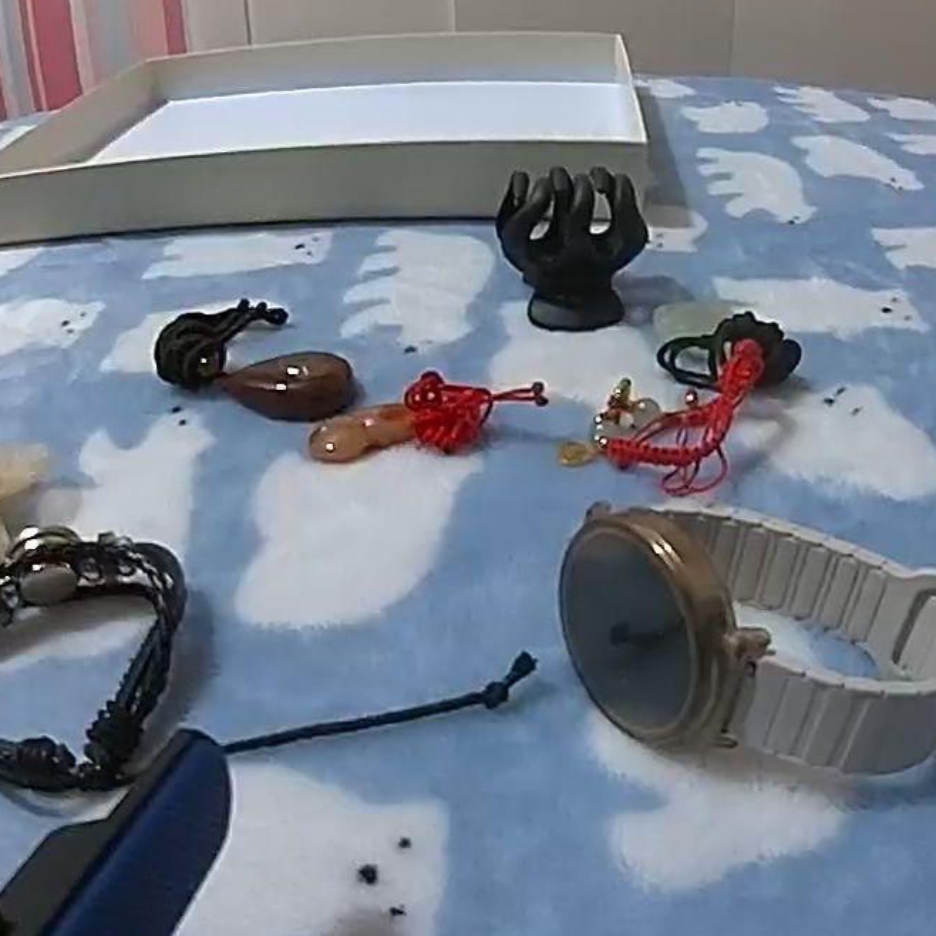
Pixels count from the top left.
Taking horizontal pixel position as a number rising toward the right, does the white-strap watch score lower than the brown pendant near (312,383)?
no
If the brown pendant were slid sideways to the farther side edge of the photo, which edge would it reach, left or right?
right
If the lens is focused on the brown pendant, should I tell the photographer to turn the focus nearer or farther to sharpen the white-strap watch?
nearer
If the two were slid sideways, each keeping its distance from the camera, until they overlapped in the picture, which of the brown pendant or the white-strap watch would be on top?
the white-strap watch
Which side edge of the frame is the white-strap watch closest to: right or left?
right
